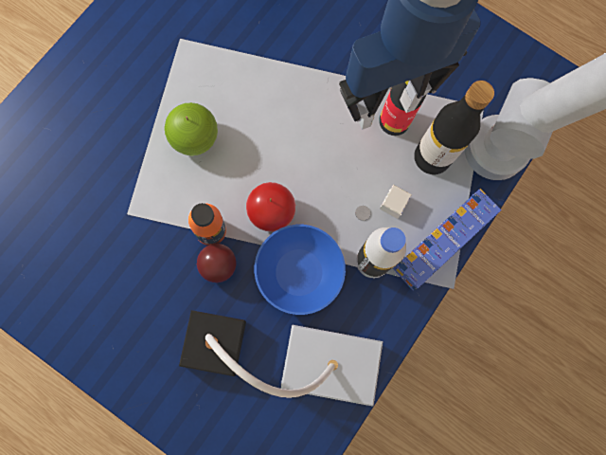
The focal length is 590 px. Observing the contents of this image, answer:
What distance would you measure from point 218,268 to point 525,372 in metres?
0.992

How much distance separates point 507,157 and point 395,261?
26.6 cm

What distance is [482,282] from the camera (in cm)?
152.7

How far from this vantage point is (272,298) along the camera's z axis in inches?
33.25

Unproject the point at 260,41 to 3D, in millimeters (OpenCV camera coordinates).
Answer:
(-69, -306, 966)

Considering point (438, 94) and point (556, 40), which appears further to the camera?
point (556, 40)

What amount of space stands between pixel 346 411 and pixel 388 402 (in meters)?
0.648

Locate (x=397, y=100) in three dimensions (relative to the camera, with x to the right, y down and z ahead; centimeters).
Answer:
(13.3, -17.9, 83.0)

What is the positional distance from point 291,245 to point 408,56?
460 millimetres

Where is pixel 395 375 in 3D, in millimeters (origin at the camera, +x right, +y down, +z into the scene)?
(231, 370, 1466)

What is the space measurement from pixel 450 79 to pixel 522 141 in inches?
8.71

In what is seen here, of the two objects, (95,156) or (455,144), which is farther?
(95,156)

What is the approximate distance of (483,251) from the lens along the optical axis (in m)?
1.545

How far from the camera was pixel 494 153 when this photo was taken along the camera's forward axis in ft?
2.899

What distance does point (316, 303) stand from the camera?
0.849 m

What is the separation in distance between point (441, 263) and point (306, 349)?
235mm

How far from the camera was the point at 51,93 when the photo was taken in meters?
0.931

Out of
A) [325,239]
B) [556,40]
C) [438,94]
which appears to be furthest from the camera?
[556,40]

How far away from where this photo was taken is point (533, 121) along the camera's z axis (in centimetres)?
76.4

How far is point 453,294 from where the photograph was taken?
151.7cm

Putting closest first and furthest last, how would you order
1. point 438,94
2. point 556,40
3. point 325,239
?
point 325,239, point 438,94, point 556,40

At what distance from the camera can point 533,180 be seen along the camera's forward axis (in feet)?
5.231
